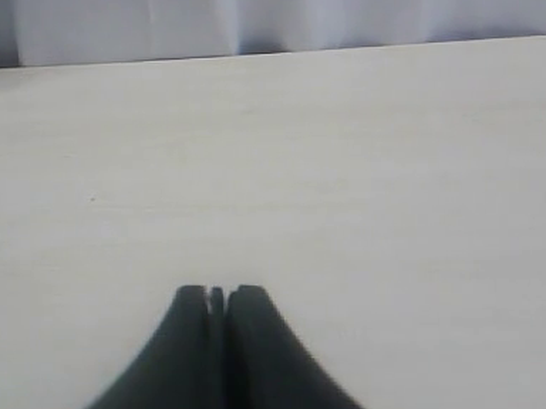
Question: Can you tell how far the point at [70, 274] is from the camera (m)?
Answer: 0.412 metres

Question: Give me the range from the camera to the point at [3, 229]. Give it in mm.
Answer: 450 millimetres

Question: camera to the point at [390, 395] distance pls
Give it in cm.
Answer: 34.0 centimetres

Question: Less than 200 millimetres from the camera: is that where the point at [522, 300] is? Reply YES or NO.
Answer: NO

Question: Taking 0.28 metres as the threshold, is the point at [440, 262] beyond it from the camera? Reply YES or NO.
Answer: YES

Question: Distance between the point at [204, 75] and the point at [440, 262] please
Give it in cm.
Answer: 31.1 centimetres

